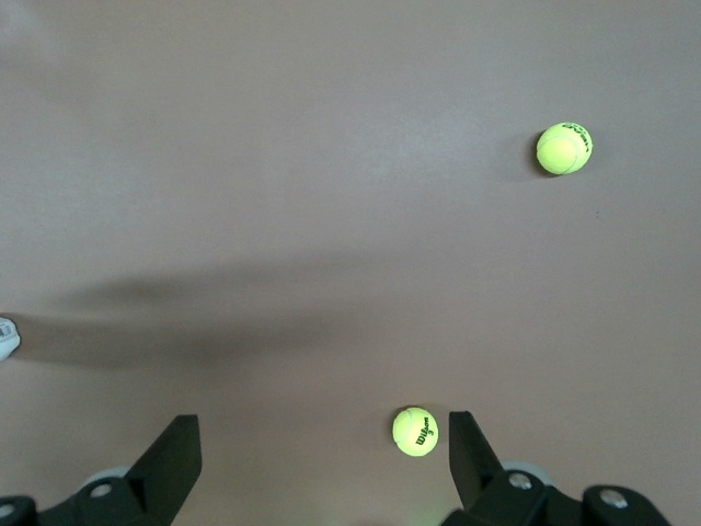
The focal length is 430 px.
Where along the depth axis is the surface at column 288, row 387, counting from the camera? Answer in centimetres. Round it. Leave out the unit.
=> 67
Less than 30 centimeters between the lens and the surface at column 423, row 369? True or false?
=> false
Depth of the surface at column 648, row 376 from the viewer? Answer in centimetres. Round it. Leave out the unit.
=> 64
Looking at this photo, what's the depth of the surface at column 118, row 252? Answer in centimetres. Round it. Leave out the unit.
=> 64
Give the depth of the surface at column 154, row 208 relative to the camera. Answer in centimetres. Round it. Leave out the unit.
=> 62
How far does the surface at column 473, row 218 lie from the point of view of this shot? Answer in centimetres. Round it. Leave out the unit.
=> 61
